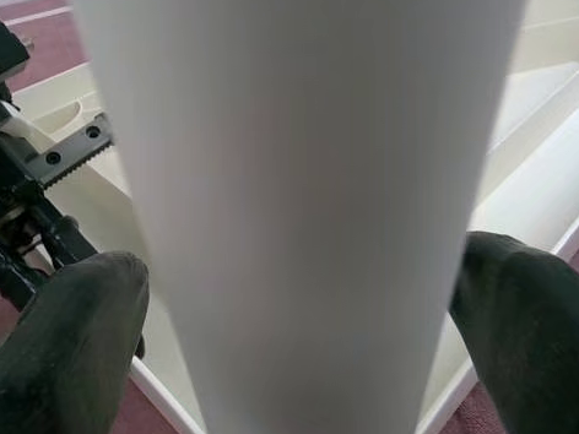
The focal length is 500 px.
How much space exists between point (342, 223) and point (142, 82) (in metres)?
0.033

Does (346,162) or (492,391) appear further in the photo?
(492,391)

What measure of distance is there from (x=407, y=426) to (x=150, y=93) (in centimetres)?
7.7

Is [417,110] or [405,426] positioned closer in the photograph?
[417,110]

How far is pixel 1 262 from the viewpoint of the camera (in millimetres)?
165

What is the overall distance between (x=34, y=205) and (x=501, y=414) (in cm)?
15.6

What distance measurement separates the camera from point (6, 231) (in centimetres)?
16.9

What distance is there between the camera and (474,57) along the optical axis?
0.064 m

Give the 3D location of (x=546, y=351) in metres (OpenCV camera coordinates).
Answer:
(0.036, 0.019, 0.073)

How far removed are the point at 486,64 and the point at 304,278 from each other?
1.48 inches

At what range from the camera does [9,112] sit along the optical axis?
0.157m

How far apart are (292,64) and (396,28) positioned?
12 millimetres

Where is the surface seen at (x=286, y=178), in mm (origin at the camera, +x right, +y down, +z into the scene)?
(0, -5, 63)

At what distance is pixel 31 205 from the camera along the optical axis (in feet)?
0.557

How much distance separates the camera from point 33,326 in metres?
0.066

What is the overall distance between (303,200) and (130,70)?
28 millimetres

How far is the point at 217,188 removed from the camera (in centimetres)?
6.6

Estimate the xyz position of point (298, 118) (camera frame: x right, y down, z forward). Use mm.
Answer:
(1, -11, 58)

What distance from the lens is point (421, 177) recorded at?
2.69 inches

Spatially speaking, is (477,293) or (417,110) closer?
(417,110)

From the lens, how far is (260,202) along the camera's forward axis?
65 millimetres
